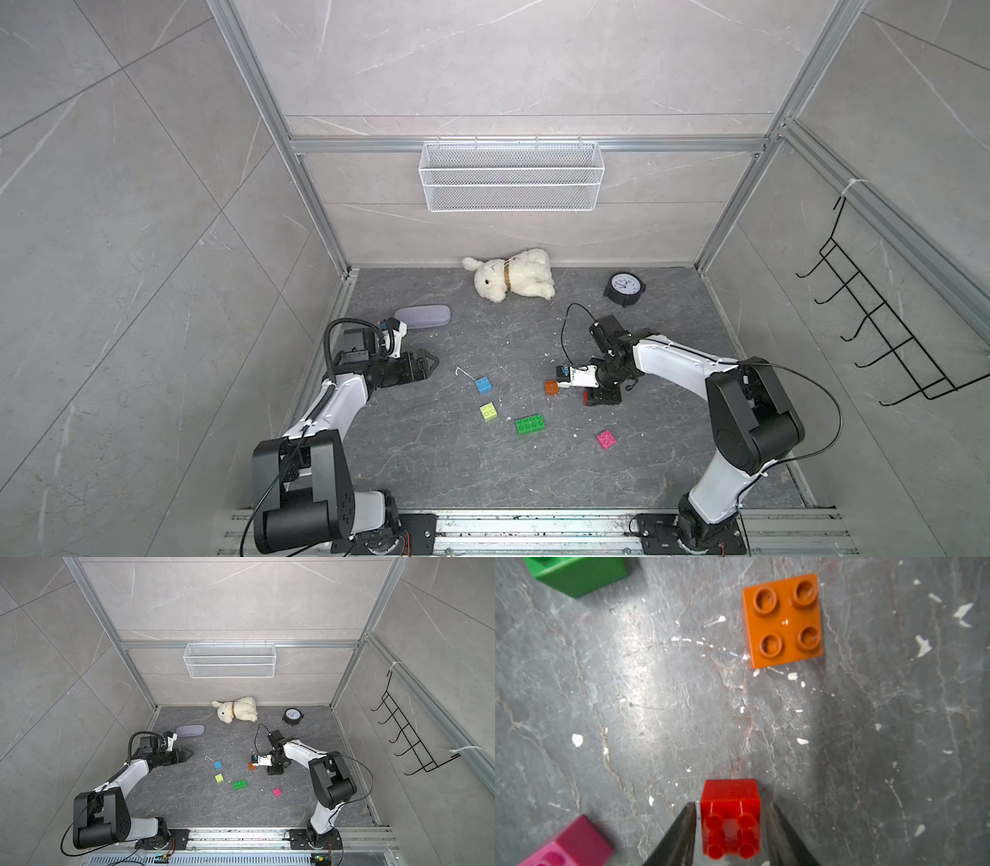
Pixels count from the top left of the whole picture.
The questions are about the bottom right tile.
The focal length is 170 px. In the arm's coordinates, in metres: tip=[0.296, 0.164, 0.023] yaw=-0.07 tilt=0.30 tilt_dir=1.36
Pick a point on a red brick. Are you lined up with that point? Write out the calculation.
Red brick: at (731, 813)
Where the gripper would land: (734, 810)
Gap right in the picture ≈ -0.002 m
Gap up in the picture ≈ 0.003 m
Picture right, in the arm's axes = (cos(yaw), sin(yaw)) = (cos(-0.07), sin(-0.07)) = (0.998, -0.070)
Picture up, in the arm's axes = (-sin(yaw), cos(yaw)) = (0.070, 0.998)
Move = gap right · picture right + gap up · picture up = -0.002 · (0.998, -0.070) + 0.003 · (0.070, 0.998) = (-0.002, 0.003) m
Goal = tip + move = (0.296, 0.164) + (-0.002, 0.003) = (0.294, 0.167) m
Length of the move = √((-0.002)² + 0.003²) = 0.004 m
Lined up (within 0.02 m)? 0.004 < 0.02, so yes
